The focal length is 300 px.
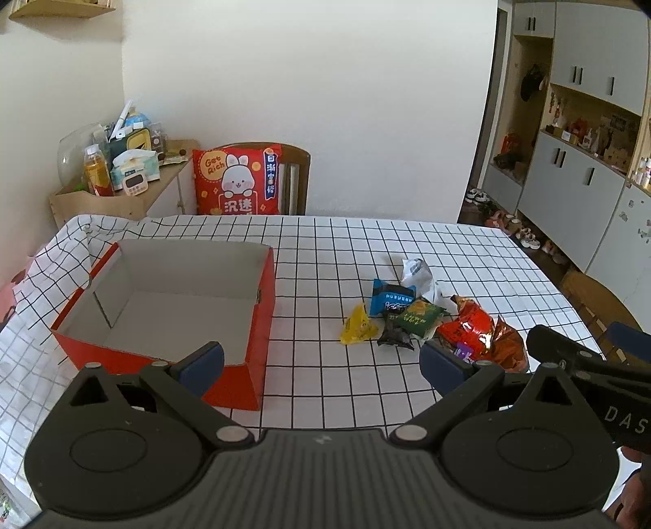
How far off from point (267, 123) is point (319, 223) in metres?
0.67

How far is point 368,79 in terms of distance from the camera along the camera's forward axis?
103.0 cm

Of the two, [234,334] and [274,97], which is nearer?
[234,334]

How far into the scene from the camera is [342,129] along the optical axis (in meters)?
1.16

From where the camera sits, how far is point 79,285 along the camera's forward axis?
46.4cm

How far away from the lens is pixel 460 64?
0.98m

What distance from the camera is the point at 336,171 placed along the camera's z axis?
126.5 cm

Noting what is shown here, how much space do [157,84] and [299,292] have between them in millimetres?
1095

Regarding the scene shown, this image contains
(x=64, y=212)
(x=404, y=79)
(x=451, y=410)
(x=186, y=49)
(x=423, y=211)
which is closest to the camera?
(x=451, y=410)

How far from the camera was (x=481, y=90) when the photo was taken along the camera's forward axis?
3.446ft

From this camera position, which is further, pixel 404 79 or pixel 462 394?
pixel 404 79

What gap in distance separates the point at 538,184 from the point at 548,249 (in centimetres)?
54.5

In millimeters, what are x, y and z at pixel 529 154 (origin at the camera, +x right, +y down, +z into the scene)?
(1935, -1108, 2236)

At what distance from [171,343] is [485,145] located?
314.4 cm

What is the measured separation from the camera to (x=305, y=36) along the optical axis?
903 millimetres

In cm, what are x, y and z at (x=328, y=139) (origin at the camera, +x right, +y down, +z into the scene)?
(2.3, -54.6, 117.5)

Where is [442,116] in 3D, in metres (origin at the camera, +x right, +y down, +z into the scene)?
(0.519, -0.680, 1.134)

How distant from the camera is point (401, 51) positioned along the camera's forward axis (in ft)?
3.13

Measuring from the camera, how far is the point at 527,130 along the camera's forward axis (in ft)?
7.29

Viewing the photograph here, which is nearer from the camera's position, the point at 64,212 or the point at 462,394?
the point at 462,394

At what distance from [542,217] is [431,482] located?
2.68 meters

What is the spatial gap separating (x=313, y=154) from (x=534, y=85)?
8.021 ft

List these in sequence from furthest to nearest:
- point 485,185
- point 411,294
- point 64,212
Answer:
point 485,185
point 64,212
point 411,294
